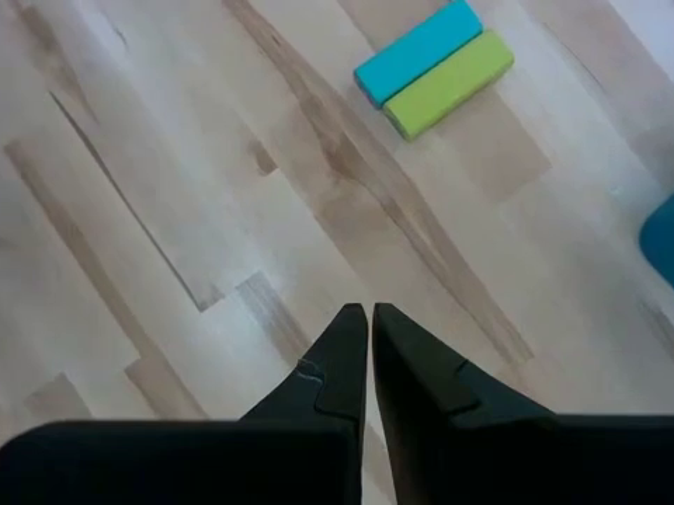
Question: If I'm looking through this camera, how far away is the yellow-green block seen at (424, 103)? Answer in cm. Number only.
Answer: 25.8

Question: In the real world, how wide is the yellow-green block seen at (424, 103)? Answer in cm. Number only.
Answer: 2.5

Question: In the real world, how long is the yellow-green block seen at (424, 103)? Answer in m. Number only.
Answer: 0.078

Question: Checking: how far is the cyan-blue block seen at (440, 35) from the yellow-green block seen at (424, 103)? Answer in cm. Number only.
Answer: 4.1

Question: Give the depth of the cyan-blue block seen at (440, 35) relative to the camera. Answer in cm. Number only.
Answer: 26.0

